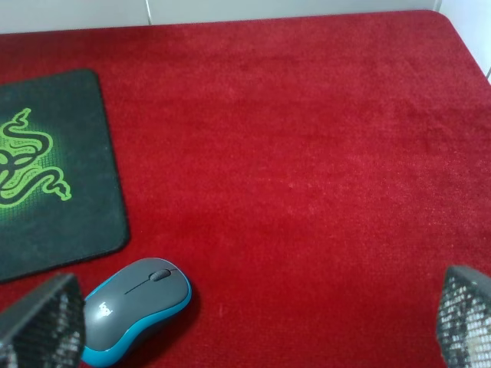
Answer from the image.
Question: Side offset from my fingertips to the mouse?
[a] right: 79 millimetres [b] left: 79 millimetres
Answer: [b]

Question: By how much should the gripper move forward to bring its tips level with the mouse?
[a] 325 millimetres [b] 187 millimetres
Answer: [b]

